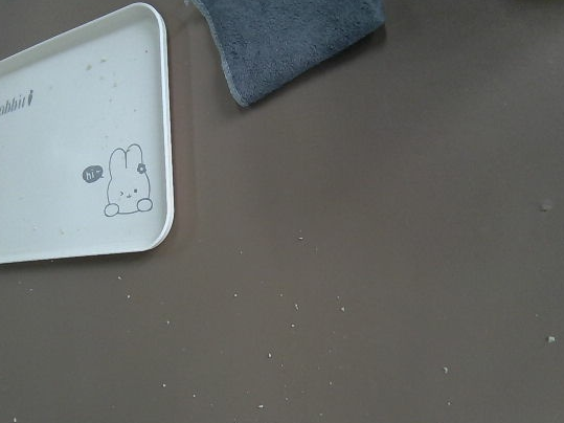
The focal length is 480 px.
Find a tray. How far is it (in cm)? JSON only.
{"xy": [67, 175], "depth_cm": 48.8}
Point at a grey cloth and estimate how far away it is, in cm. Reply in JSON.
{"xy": [270, 37], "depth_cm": 36.5}
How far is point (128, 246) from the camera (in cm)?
44.2
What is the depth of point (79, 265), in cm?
47.9
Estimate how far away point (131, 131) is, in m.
0.446
